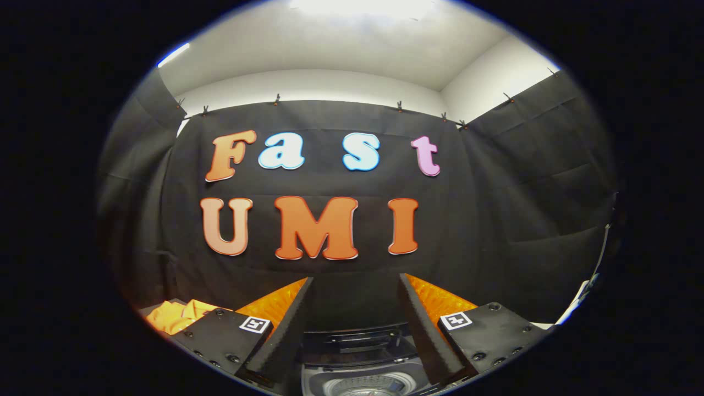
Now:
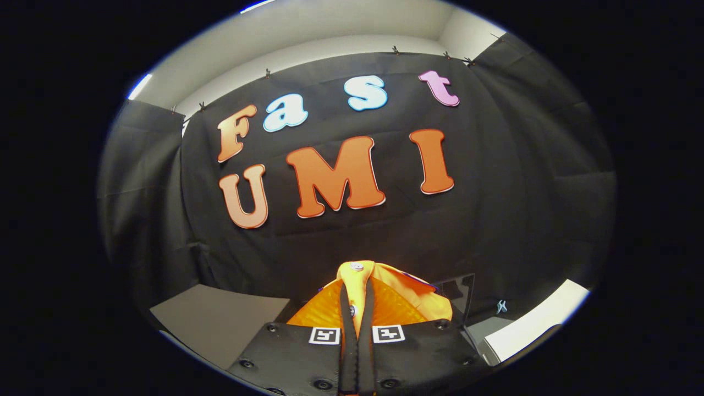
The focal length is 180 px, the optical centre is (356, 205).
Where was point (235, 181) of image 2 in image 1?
[218, 206]
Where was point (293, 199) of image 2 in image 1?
[273, 239]
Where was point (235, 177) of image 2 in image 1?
[219, 202]
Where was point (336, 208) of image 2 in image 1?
[313, 256]
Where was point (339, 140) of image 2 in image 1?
[327, 196]
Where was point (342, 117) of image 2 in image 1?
[334, 172]
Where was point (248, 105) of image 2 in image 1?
[249, 130]
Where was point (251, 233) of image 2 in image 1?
[224, 258]
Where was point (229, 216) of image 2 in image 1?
[204, 237]
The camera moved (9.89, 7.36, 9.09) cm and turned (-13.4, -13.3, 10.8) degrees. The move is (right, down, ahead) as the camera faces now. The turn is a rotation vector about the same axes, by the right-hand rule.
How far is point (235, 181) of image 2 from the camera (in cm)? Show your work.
Match in image 1: (218, 206)
Lens distortion: too large to triangulate
Estimated depth: about 74.5 cm
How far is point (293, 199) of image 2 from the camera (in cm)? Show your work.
Match in image 1: (273, 239)
Lens distortion: too large to triangulate
Estimated depth: about 71.7 cm
